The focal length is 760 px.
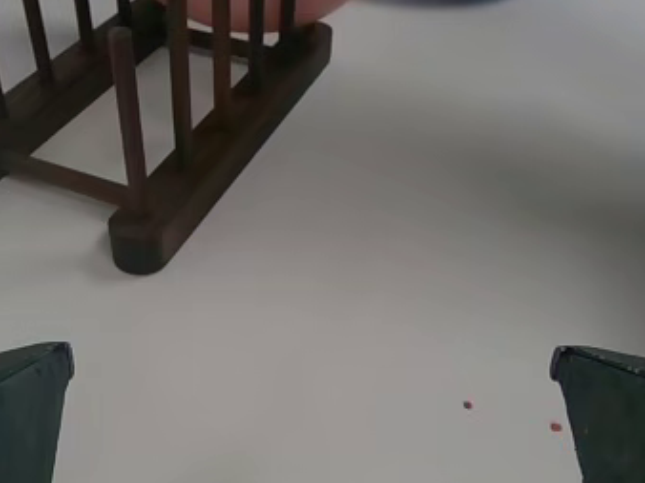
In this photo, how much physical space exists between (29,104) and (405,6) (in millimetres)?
240

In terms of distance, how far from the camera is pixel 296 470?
218 millimetres

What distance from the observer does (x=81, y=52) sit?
36.8 centimetres

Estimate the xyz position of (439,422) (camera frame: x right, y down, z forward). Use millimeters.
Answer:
(37, 57, 238)

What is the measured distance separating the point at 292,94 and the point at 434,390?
178 mm

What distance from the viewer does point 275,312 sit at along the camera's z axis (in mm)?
270

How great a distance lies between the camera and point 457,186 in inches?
13.23

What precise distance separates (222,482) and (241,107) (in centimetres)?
18.2

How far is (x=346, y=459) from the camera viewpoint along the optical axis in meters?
0.223

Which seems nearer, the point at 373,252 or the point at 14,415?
the point at 14,415

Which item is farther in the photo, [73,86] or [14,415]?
[73,86]

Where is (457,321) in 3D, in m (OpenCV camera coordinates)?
(0.047, 0.029, 0.272)

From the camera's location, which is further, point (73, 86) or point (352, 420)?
point (73, 86)

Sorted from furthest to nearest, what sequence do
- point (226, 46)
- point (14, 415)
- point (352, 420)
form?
point (226, 46) → point (352, 420) → point (14, 415)

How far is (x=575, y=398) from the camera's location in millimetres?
102

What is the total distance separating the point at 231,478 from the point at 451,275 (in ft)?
0.397

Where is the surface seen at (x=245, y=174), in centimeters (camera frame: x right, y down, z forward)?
(-3.4, -2.9, 33.1)

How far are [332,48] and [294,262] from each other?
172mm

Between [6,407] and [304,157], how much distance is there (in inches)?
10.88

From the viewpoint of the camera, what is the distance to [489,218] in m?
0.320

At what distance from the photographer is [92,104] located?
14.32 inches

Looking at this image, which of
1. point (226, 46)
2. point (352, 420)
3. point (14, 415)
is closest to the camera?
point (14, 415)

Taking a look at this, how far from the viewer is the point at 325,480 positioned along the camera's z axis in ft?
0.710
